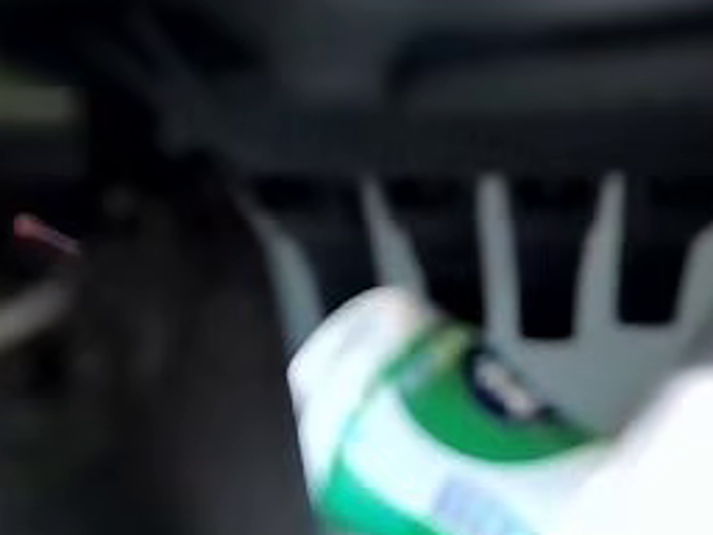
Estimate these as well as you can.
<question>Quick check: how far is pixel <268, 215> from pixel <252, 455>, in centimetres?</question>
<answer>4.9 cm.</answer>
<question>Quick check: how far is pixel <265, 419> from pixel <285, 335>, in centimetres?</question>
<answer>0.8 cm.</answer>
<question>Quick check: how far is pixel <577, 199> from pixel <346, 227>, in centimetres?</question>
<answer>3.4 cm.</answer>
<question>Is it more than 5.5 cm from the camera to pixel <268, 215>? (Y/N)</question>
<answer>Y.</answer>
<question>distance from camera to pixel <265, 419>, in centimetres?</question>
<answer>7.3 cm.</answer>
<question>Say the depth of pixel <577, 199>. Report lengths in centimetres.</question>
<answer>11.9 cm.</answer>
